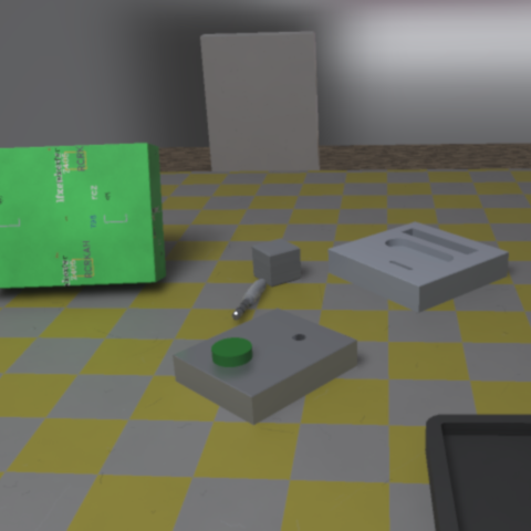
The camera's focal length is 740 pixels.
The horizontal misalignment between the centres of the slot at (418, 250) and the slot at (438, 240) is 2.9 cm.
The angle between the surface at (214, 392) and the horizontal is 90 deg.
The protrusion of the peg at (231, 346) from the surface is 0.7 cm.
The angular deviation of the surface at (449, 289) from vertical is 0 deg.
